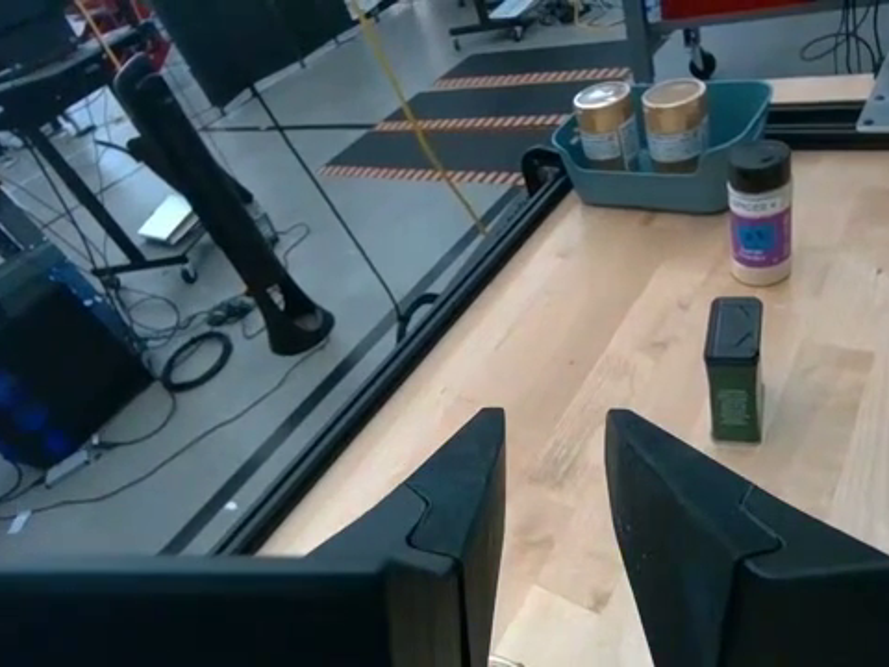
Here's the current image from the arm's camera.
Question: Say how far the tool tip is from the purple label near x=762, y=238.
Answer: ~42.0 centimeters.

